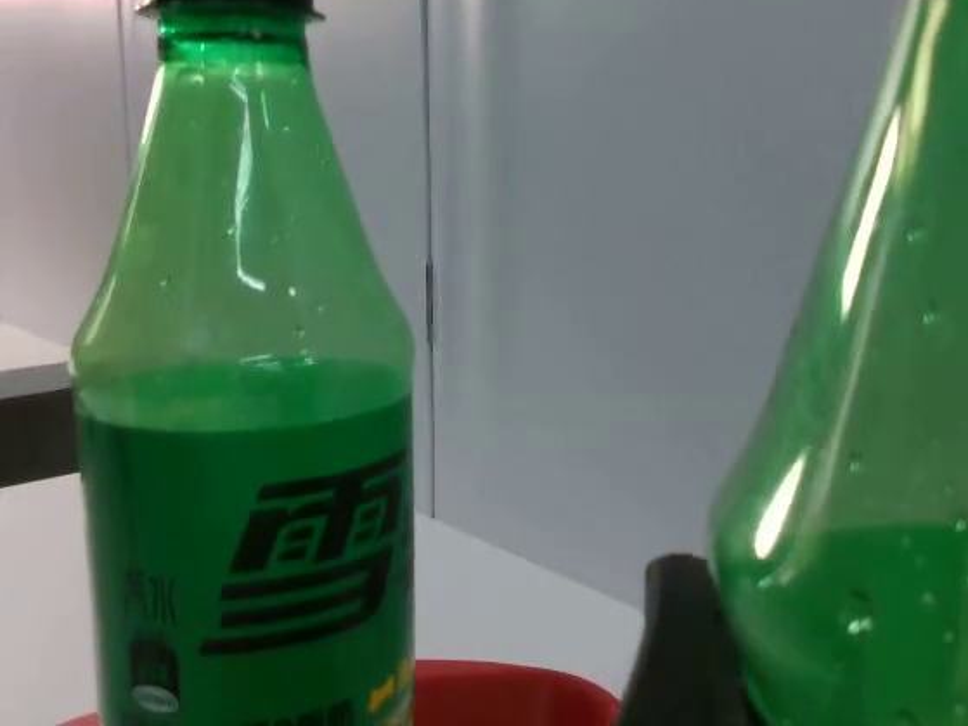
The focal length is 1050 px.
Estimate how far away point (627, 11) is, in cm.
43.6
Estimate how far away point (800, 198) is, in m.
0.383
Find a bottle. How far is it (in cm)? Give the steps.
Position in the image: (245, 343)
Opposite edges: (85, 318), (402, 318)
Span in the image = 402 - 85 = 317 px
Physical span ≈ 5.6 cm
Depth = focal length · physical span / span in the image = 1050 · 5.6 / 317 = 18.5 cm
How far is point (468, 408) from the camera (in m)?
0.542
